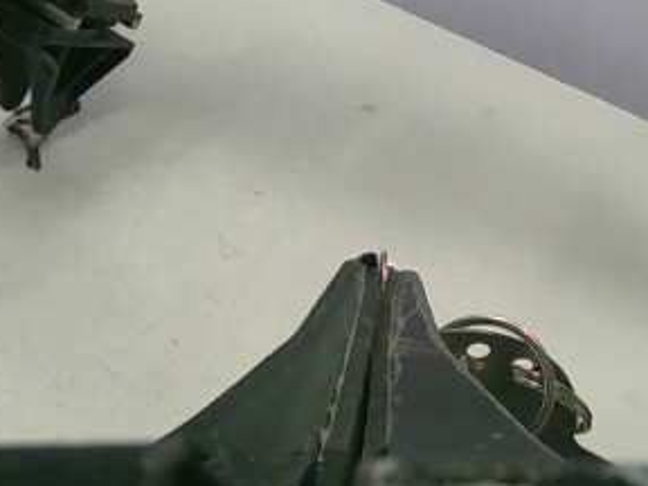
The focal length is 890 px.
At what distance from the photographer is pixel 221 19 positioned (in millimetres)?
732

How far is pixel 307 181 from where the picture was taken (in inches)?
22.82

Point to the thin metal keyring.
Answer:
(550,372)

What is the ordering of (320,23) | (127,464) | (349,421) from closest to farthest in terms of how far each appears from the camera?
(127,464) < (349,421) < (320,23)

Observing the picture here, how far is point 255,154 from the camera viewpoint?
1.949 feet

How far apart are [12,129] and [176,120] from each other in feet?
0.344

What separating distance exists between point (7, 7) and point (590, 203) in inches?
15.75

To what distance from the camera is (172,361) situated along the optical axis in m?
0.446

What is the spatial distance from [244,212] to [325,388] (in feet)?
1.488

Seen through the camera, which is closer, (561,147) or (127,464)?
(127,464)

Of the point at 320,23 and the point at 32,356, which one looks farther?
the point at 320,23

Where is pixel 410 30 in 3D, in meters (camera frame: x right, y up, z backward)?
(0.079, 0.193, -0.787)

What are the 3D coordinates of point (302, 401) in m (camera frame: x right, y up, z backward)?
(-0.002, -0.016, -0.090)

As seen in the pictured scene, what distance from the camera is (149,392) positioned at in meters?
0.429

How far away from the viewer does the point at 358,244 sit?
0.539 m

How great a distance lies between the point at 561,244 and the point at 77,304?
1.000 ft

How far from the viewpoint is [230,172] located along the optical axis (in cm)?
57.3

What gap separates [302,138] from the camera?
2.031ft
